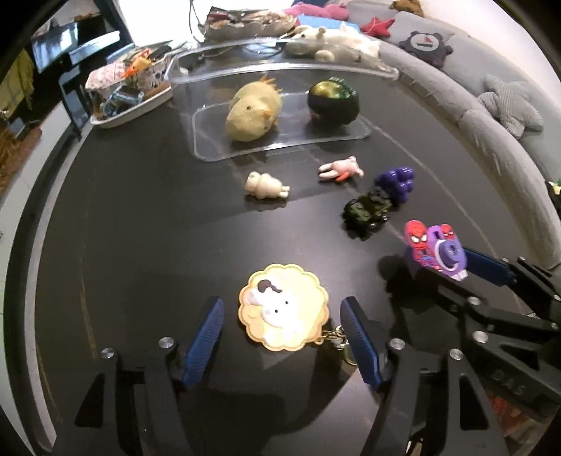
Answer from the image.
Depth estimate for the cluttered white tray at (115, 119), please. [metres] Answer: 0.229 m.
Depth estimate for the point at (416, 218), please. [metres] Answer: 0.181 m.
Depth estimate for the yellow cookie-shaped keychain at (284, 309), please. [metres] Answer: 0.127 m.
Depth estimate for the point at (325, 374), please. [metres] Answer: 0.121 m.
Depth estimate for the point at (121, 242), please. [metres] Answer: 0.156 m.
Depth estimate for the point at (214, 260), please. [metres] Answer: 0.154 m.
